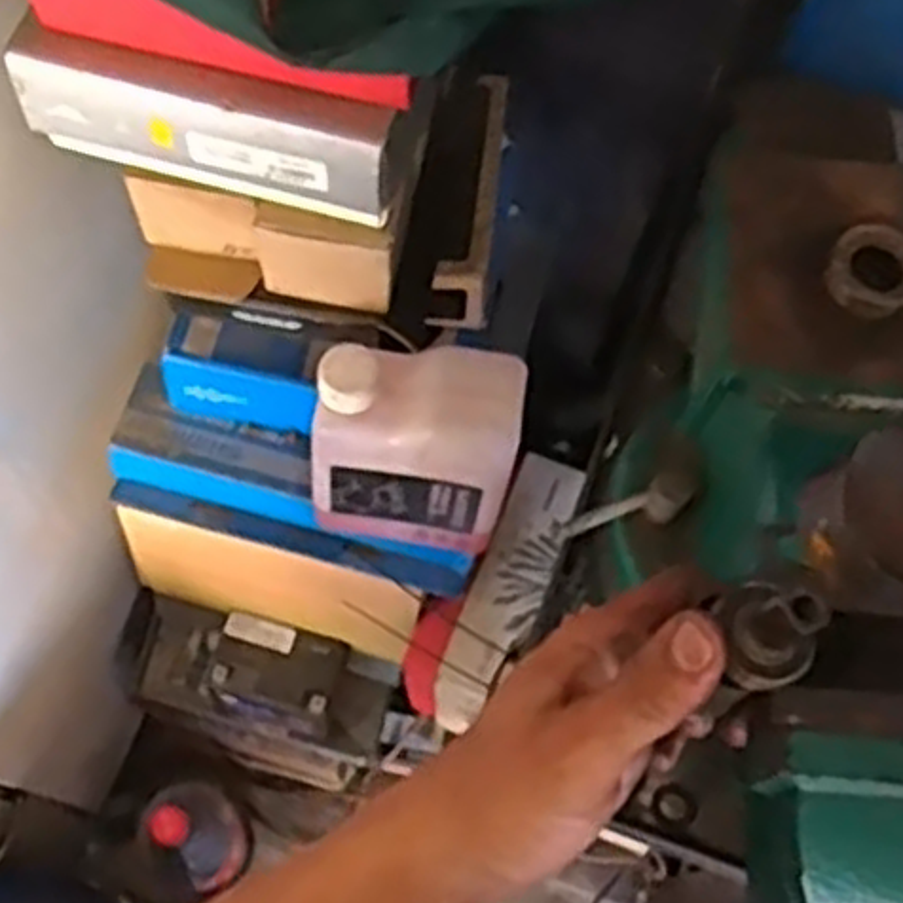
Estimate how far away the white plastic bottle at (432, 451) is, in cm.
77.0
